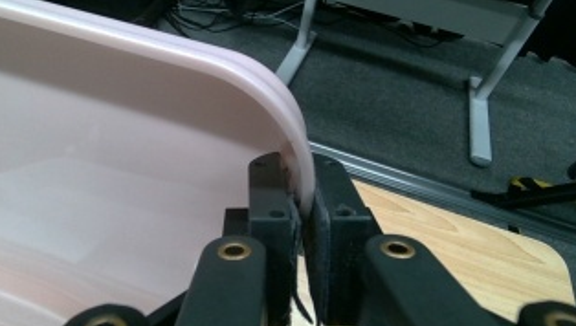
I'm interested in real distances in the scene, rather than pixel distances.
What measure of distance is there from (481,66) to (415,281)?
2.00 m

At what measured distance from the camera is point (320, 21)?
6.177 feet

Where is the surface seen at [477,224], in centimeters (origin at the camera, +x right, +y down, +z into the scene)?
(19.4, 6.3, 42.4)

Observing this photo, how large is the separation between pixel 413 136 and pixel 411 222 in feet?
3.63

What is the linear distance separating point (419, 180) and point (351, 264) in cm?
131.3

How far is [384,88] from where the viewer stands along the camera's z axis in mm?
1618

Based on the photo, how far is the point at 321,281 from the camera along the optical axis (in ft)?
0.27

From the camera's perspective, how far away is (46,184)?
0.17 m

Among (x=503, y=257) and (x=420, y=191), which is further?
(x=420, y=191)

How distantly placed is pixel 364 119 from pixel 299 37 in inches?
18.15

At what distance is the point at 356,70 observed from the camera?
1671mm

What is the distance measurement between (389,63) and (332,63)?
0.26m

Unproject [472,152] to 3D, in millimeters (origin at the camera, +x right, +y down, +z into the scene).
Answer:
(629, -35, 1409)

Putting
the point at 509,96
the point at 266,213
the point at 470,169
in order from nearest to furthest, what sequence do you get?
the point at 266,213, the point at 470,169, the point at 509,96

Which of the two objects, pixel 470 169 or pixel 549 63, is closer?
pixel 470 169

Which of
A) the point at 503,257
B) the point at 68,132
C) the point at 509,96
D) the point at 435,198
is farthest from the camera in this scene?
the point at 509,96

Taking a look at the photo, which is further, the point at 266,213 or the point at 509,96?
the point at 509,96

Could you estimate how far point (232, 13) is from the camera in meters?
1.78

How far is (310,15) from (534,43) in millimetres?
1087

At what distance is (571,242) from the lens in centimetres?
125.0

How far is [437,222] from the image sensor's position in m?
0.41

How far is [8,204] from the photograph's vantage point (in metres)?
0.17

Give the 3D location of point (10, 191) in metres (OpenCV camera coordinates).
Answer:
(-0.123, 0.013, 0.168)
